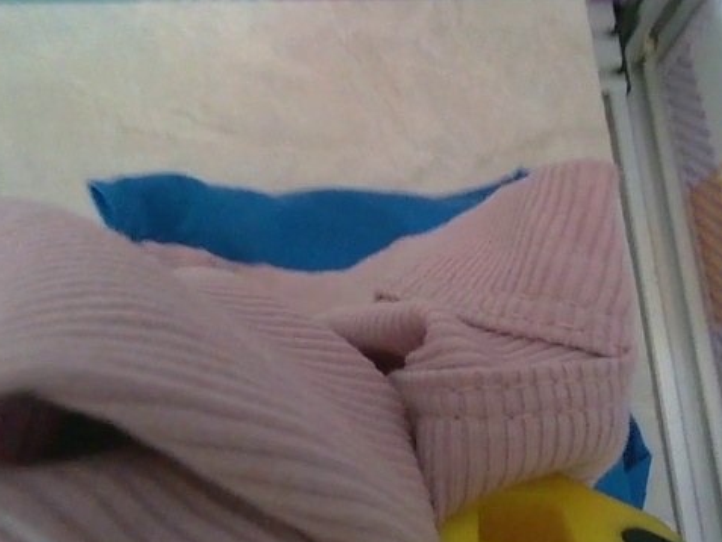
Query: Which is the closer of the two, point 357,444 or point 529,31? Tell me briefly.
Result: The nearer one is point 357,444.
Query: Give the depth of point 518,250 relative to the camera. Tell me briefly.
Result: 8.0 cm or so.
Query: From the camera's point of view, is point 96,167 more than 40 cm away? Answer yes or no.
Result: no
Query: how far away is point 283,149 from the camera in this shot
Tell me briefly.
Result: That's 33.6 cm.
